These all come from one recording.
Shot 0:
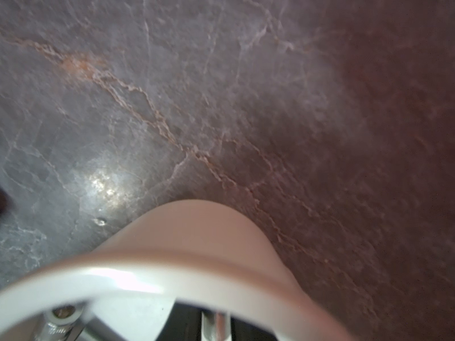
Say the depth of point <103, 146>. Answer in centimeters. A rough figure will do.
9 cm.
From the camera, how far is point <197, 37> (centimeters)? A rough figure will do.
8 cm.
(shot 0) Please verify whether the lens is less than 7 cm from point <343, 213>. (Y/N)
N.
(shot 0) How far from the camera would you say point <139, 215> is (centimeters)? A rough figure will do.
10 cm.
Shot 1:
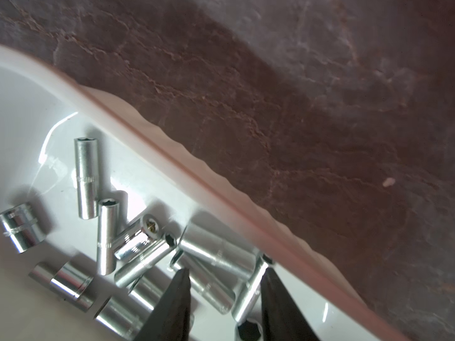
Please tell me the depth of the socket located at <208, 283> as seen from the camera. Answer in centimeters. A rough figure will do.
14 cm.
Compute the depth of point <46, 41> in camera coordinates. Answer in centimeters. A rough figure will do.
12 cm.
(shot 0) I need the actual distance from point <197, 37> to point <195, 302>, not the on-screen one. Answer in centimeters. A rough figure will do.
10 cm.
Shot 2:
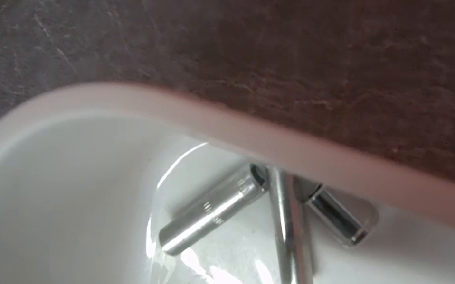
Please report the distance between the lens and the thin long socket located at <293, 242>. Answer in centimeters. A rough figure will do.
11 cm.
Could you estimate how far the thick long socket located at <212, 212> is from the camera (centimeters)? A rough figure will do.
12 cm.
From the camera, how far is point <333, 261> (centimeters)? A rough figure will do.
11 cm.
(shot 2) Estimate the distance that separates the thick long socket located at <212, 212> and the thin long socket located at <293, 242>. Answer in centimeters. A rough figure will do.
3 cm.
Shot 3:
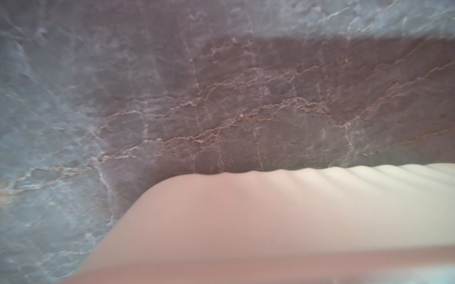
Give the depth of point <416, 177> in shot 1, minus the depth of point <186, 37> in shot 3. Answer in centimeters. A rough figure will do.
6 cm.
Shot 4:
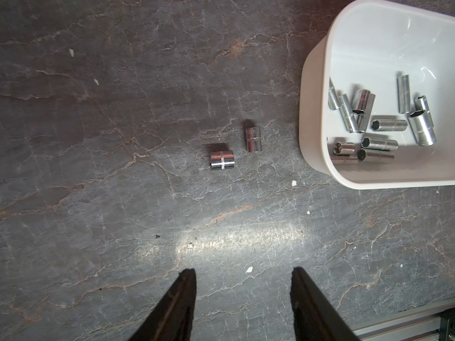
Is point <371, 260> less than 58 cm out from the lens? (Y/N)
Y.
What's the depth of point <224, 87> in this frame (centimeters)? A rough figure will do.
21 cm.
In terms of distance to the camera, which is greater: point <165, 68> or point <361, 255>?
Point <361, 255>.
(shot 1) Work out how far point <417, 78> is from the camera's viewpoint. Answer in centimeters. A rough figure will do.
12 cm.
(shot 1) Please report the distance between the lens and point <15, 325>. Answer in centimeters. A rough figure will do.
13 cm.
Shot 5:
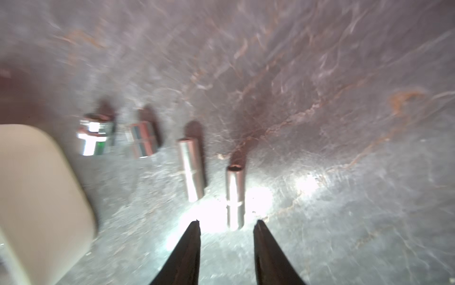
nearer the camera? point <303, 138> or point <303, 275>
Point <303, 138>.
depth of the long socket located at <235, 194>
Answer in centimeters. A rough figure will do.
13 cm.
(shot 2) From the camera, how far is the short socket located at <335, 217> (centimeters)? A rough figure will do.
11 cm.
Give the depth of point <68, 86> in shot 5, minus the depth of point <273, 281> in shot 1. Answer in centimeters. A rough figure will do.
6 cm.
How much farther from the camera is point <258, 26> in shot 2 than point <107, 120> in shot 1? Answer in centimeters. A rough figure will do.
6 cm.
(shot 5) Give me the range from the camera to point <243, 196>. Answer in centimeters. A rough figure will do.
13 cm.
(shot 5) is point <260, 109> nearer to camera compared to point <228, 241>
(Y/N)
Y.
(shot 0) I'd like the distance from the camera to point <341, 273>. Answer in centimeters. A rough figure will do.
10 cm.
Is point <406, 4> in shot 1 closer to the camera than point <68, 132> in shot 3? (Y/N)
N.
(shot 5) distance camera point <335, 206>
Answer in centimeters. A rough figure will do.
13 cm.
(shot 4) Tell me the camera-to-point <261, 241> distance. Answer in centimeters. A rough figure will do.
24 cm.
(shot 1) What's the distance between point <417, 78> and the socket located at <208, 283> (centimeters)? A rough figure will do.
17 cm.
